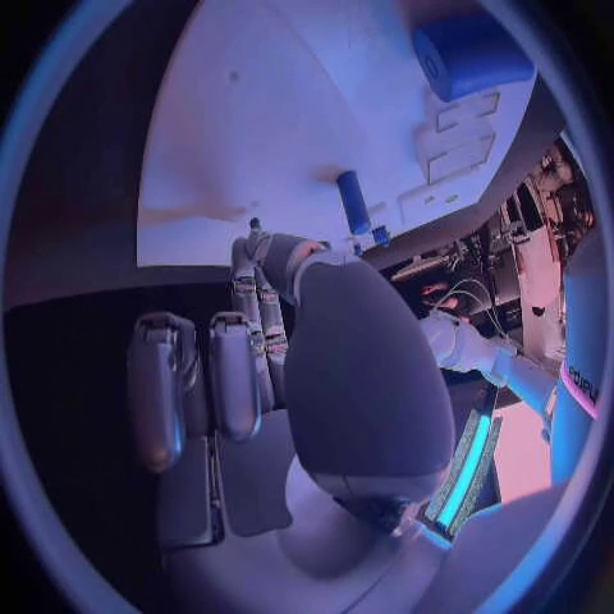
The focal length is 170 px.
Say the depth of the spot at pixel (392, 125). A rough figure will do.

9 centimeters

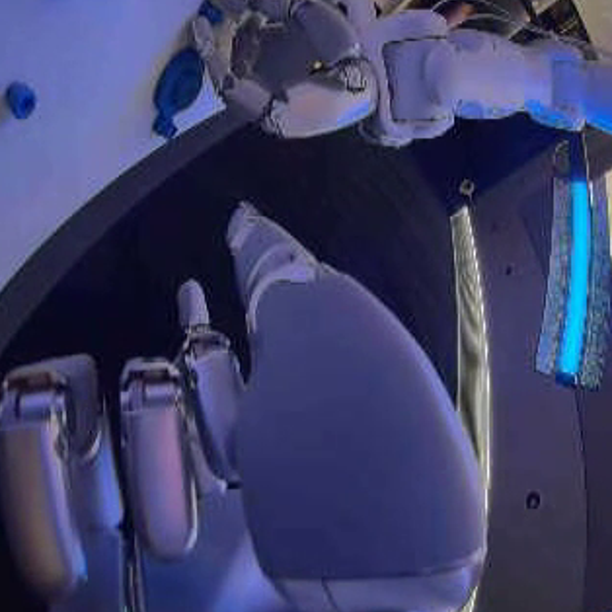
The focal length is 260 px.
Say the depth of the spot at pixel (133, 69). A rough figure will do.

15 centimeters

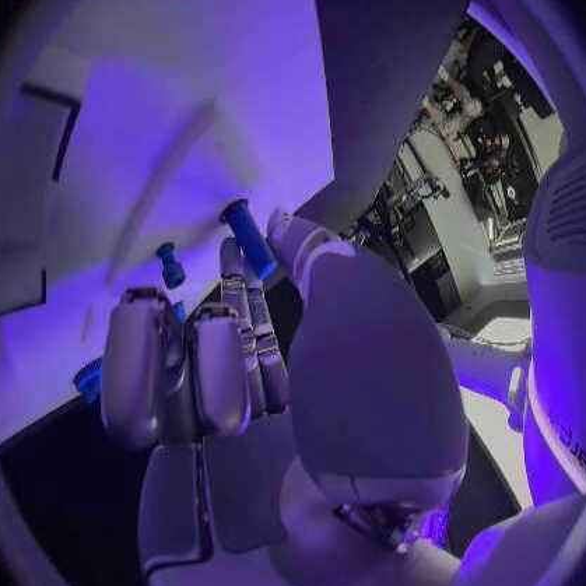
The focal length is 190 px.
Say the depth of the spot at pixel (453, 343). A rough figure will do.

35 centimeters

